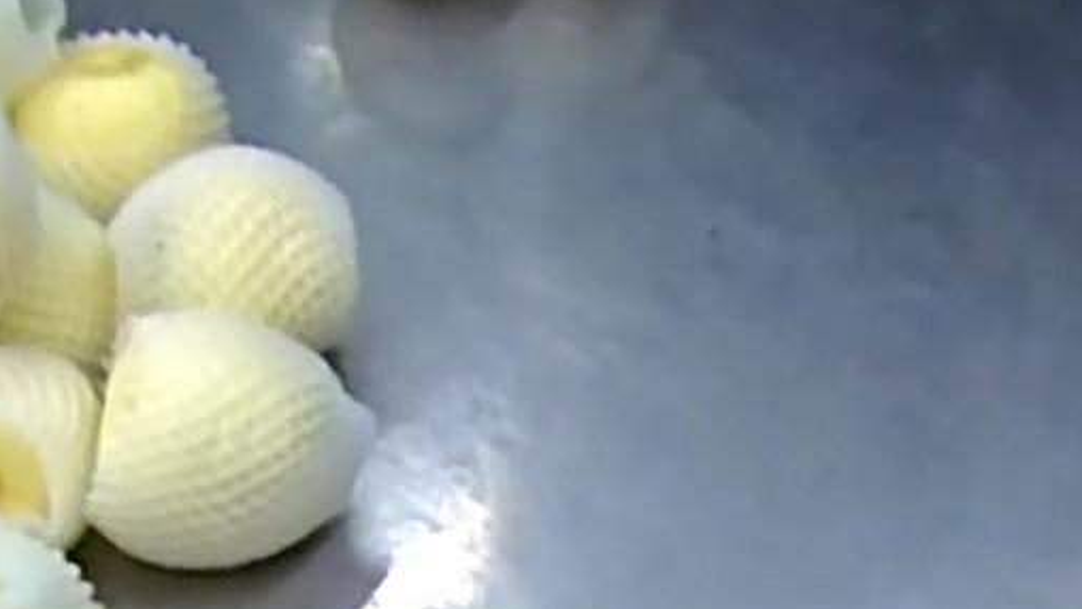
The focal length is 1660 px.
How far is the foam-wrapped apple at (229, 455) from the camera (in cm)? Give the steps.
Opposite edges: (97, 439), (371, 439)
Real size ≈ 10.1 cm
Size in the image = 371 - 97 = 274 px
Depth = focal length × real size / size in the image = 1660 × 10.1 / 274 = 61.2 cm
